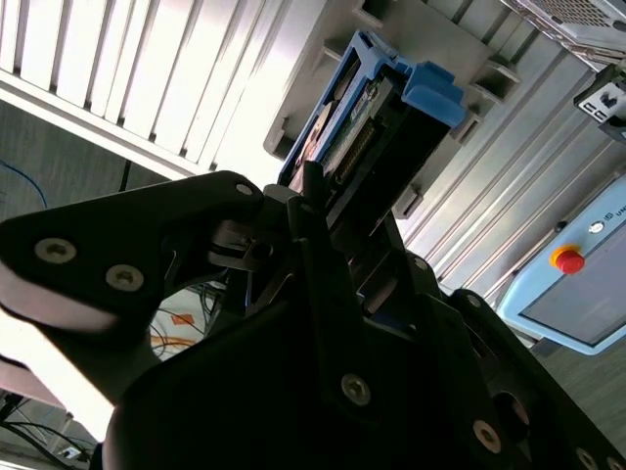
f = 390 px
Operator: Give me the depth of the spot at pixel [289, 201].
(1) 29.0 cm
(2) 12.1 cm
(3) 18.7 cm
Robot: 2
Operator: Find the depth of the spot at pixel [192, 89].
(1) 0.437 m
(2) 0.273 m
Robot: 1
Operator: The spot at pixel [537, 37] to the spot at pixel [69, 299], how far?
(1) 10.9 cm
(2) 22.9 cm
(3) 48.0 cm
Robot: 3
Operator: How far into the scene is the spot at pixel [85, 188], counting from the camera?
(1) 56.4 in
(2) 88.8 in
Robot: 1
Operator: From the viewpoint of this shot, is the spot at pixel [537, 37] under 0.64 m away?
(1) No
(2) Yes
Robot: 2
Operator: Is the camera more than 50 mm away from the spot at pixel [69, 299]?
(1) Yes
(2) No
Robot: 1
